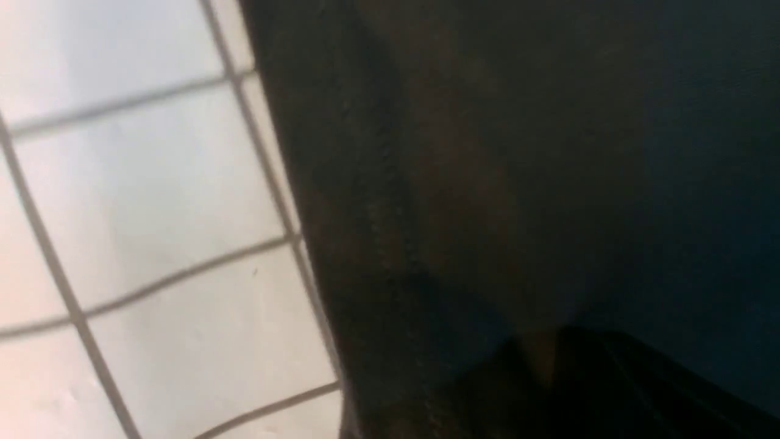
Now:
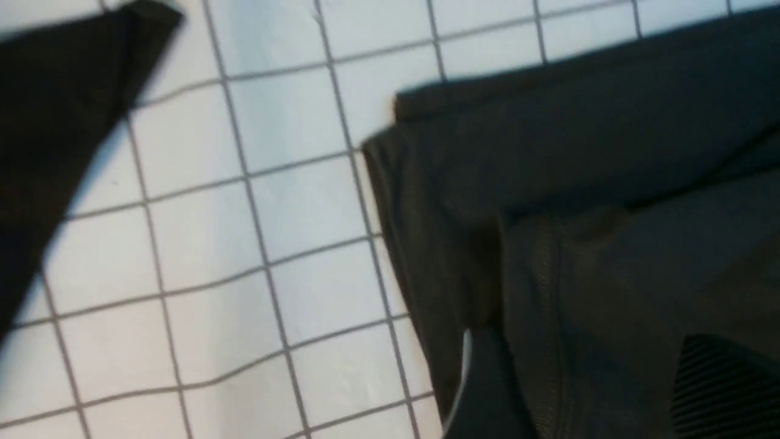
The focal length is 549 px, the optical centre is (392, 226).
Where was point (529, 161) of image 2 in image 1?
out of view
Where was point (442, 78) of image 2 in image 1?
out of view
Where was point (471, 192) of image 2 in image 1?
out of view
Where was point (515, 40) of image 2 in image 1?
out of view
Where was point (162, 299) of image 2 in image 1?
out of view
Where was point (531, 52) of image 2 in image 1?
out of view
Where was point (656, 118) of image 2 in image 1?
out of view
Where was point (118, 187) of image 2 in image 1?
out of view
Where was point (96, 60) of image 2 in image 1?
out of view
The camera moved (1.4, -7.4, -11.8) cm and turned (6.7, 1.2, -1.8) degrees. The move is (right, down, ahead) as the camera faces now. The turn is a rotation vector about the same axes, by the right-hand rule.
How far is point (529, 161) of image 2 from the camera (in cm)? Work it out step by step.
In image 1: out of view, so can't triangulate
Depth by eye ~ 22.9 cm
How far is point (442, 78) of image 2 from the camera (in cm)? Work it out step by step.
In image 1: out of view, so can't triangulate
Depth by eye ~ 23.0 cm
